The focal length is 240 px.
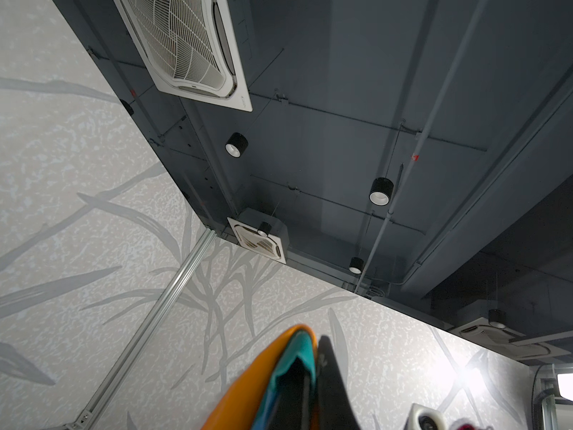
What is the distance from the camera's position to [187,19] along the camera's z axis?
160.9 cm

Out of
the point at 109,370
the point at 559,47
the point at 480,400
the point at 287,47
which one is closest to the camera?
the point at 480,400

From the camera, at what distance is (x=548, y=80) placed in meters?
1.50

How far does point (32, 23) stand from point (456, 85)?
245.6cm

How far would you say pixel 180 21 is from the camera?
163.5 centimetres

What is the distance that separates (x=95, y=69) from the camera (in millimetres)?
443

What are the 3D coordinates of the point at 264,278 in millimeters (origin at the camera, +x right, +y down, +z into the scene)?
(-66, 194, 799)

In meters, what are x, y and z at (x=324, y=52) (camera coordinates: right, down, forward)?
(0.358, -1.405, 2.197)

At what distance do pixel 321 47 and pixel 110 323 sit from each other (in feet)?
7.90

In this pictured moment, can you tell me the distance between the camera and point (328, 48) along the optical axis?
216.1 centimetres

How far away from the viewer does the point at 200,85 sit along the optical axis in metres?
1.98

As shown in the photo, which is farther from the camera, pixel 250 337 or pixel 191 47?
pixel 191 47

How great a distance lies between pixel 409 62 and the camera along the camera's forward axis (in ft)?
6.34

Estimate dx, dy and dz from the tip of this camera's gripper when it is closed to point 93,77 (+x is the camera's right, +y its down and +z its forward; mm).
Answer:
(-337, -272, 351)

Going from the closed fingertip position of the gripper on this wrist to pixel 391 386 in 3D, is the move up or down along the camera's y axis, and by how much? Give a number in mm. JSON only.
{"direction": "down", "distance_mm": 370}

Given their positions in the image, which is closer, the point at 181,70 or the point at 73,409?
the point at 73,409

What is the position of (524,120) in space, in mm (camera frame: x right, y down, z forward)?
(1769, -652, 1630)

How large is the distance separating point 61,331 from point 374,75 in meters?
2.48

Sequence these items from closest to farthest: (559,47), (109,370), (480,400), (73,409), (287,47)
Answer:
(480,400) → (73,409) → (109,370) → (559,47) → (287,47)

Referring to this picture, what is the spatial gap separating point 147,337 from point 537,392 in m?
1.03

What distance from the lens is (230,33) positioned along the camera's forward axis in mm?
1569

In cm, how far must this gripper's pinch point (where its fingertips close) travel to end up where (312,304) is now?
68.3

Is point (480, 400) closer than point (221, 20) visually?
Yes

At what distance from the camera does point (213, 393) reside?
654 mm

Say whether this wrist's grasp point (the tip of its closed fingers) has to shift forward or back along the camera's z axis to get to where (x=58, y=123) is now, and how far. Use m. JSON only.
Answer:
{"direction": "forward", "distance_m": 0.331}

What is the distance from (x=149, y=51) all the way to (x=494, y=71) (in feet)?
8.69

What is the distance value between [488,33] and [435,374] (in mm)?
2140
